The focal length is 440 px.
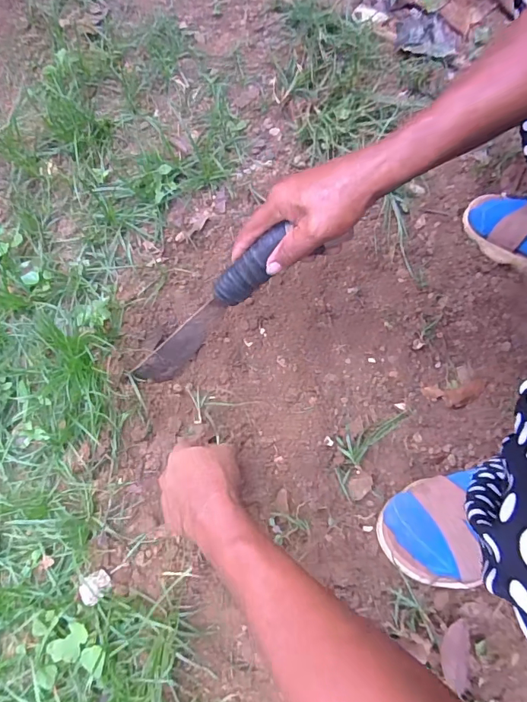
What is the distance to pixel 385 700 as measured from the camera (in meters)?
0.228

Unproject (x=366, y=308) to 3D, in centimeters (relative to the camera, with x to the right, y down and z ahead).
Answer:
(12.0, -5.5, 56.2)

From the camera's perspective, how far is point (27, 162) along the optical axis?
548mm

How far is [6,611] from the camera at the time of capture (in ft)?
1.423

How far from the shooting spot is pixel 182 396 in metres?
0.498

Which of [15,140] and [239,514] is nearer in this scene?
[239,514]

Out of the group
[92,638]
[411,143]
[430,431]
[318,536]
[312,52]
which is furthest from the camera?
[312,52]

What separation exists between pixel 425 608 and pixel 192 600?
23.3 cm

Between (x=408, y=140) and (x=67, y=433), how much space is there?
0.431m

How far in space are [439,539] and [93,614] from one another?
34.5 centimetres

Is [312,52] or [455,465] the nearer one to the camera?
[455,465]

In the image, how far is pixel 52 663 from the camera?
1.347 feet

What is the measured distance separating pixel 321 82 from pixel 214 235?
294mm

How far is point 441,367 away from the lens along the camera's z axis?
554 mm

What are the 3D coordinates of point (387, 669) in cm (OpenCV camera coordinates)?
(6.1, 16.5, 24.2)

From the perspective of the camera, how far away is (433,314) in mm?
568

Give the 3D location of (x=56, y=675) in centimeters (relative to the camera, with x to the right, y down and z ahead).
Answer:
(-19.9, 30.4, 40.7)

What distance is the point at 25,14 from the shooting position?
2.114 feet

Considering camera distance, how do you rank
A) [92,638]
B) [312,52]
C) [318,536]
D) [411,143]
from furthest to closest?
[312,52] → [318,536] → [92,638] → [411,143]

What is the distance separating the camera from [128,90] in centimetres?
60.4

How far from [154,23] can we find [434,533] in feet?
2.607

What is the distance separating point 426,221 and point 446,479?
0.334 m

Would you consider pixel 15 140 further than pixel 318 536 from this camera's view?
Yes
